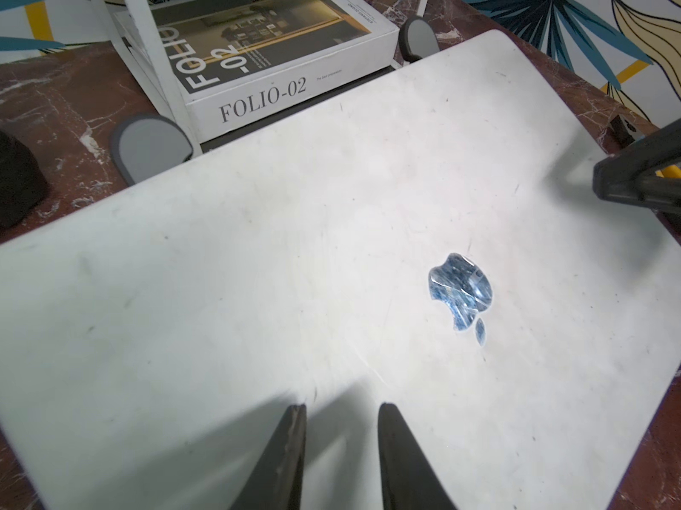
Prompt: Need depth of the small shiny apple logo located at (460,292) from the camera. (Unit: centimeters) Tell me briefly.
Response: Looks like 13.6 centimetres.

Prompt: Depth to the laptop lid located at (285,265), please. (Unit: centimeters) Tell me briefly.
Response: 11.5 centimetres or so.

Prompt: whether the point at (257,447) is farther from the viewer than the point at (440,106)
Response: No.

Prompt: Ranking the point at (24,156) and the point at (95,379) by distance from the camera, which comes out farther? Tell me briefly.
Response: The point at (24,156), I'd say.

Prompt: Would you say the point at (323,355) is behind the point at (464,109), depth-wise, from the camera's view?
Response: No.

Prompt: Let me know whether the point at (306,372) is farther from the camera than 15 centimetres.
Response: No.

